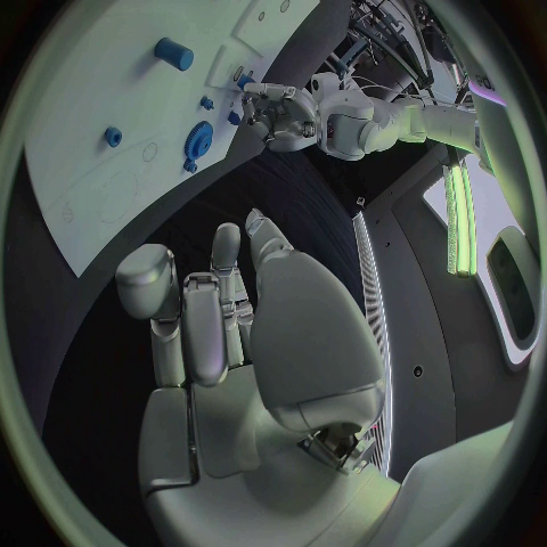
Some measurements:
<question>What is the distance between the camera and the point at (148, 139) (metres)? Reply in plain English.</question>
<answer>Depth: 0.12 m.</answer>
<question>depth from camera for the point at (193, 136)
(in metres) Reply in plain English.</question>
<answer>That's 0.19 m.</answer>
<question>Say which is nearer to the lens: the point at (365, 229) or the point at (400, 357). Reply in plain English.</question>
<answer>That's the point at (400, 357).</answer>
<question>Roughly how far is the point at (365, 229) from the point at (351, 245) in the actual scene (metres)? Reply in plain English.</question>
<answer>Around 0.51 m.</answer>
